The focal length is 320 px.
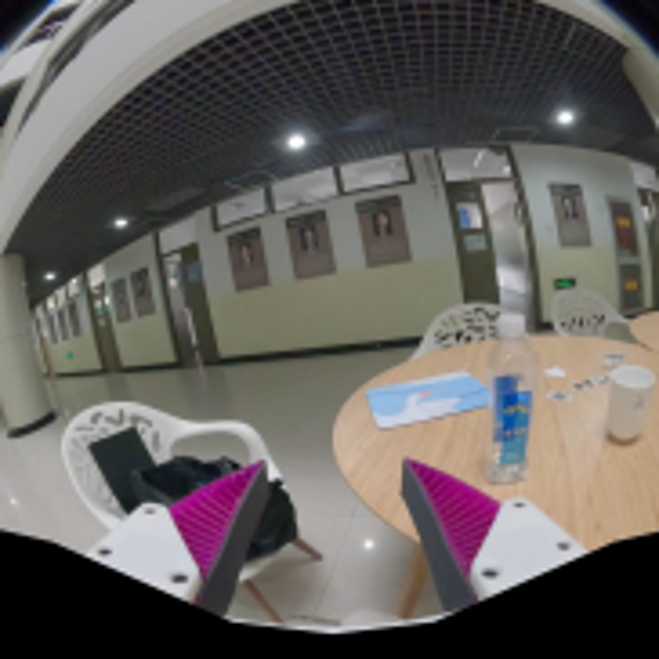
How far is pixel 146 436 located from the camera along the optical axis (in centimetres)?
90.5

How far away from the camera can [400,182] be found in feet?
13.021

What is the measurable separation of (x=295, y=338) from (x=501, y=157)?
4.211 meters

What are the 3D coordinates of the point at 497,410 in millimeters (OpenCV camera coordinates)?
(207, 98, 340)

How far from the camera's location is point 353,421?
648 mm

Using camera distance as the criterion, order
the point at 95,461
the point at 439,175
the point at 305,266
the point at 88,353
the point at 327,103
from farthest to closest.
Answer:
1. the point at 88,353
2. the point at 305,266
3. the point at 439,175
4. the point at 327,103
5. the point at 95,461

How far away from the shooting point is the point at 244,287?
480.2cm

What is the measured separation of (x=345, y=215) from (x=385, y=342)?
1887 millimetres

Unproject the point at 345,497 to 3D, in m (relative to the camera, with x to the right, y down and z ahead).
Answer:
(0.089, 0.929, 1.580)

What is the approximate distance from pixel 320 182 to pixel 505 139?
8.957 feet

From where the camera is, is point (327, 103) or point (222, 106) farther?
point (327, 103)

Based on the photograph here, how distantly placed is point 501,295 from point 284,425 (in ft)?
11.432

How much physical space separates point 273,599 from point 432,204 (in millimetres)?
4443

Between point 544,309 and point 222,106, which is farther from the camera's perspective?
point 544,309

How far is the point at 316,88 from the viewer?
1.990 meters

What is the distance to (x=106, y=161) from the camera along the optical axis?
6.330 ft

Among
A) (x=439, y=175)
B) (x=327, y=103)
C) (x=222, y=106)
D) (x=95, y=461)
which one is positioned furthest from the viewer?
(x=439, y=175)

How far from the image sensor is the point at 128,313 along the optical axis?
208.48 inches

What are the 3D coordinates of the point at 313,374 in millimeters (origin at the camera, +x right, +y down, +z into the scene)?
(-204, 561, 3928)

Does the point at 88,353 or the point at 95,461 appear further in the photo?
the point at 88,353

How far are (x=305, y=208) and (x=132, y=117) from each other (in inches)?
119.05

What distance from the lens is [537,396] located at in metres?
0.568

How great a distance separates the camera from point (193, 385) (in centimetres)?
418.1
